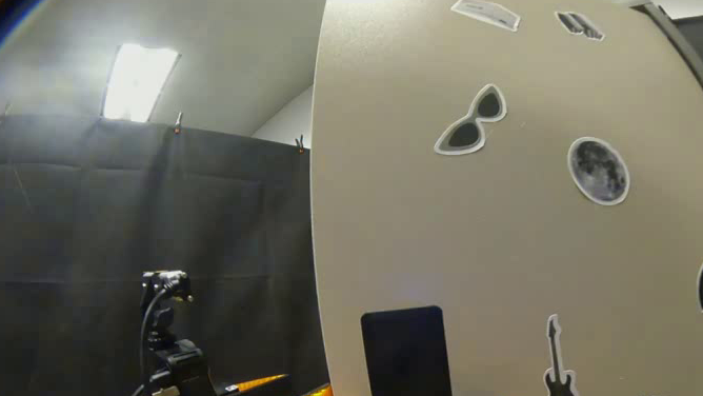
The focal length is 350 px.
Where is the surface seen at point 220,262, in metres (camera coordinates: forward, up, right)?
(1.173, -0.246, -0.494)

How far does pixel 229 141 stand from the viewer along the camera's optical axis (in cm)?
136.5

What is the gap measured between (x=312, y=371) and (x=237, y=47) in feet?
6.658

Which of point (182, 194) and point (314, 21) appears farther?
point (314, 21)

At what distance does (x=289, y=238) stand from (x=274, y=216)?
0.452 ft

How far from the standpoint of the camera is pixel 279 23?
1779mm

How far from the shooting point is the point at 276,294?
1.154 meters

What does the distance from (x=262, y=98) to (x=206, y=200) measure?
4.807 ft

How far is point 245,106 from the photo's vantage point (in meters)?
2.451

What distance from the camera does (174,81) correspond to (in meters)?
1.953

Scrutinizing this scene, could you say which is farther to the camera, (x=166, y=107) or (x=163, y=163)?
(x=166, y=107)

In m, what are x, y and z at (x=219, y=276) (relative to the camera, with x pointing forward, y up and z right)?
(1.151, -0.298, -0.496)

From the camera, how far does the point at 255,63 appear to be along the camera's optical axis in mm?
2059

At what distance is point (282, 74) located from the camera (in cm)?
221.9

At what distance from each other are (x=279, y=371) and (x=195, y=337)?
332 millimetres

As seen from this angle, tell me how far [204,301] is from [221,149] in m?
0.676

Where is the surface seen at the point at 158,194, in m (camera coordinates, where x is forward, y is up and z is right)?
(1.128, 0.050, -0.729)

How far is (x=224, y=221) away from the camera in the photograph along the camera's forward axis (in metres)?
1.233

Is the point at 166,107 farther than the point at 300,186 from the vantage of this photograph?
Yes

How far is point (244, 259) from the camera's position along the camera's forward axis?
120.3cm

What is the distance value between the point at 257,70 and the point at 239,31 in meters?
0.412
